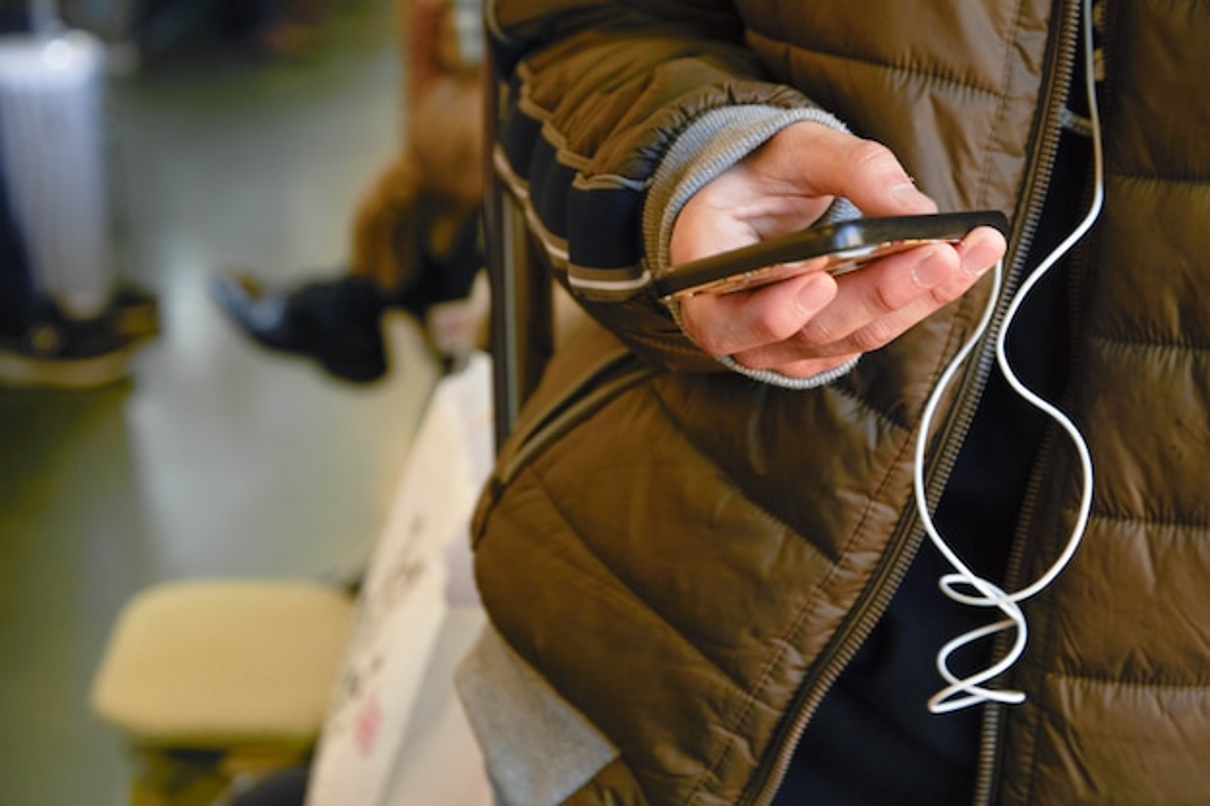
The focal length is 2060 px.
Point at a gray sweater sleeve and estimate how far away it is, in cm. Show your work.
Position in the image: (706, 167)
Endpoints: (712, 111), (752, 377)
Size in pixels = sqrt((752 - 712)**2 + (377 - 111)**2) = 269 px
Real size ~ 12.1 cm
Distance from the camera = focal length * real size / size in pixels = 2060 * 12.1 / 269 = 92.7 cm
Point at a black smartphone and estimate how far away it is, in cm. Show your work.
Position in the image: (820, 246)
Endpoints: (654, 285), (1002, 215)
Size in pixels = sqrt((1002 - 654)**2 + (285 - 215)**2) = 355 px
Real size ~ 14.1 cm
Distance from the camera = focal length * real size / size in pixels = 2060 * 14.1 / 355 = 81.8 cm
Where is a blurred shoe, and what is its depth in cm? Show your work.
Position in the image: (312, 321)
Endpoints: (213, 288), (383, 343)
Size in pixels = sqrt((383 - 213)**2 + (343 - 288)**2) = 179 px
Real size ~ 24.6 cm
Distance from the camera = focal length * real size / size in pixels = 2060 * 24.6 / 179 = 283.1 cm
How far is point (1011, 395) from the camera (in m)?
0.99
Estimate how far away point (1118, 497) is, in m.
0.96
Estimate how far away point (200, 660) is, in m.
1.92
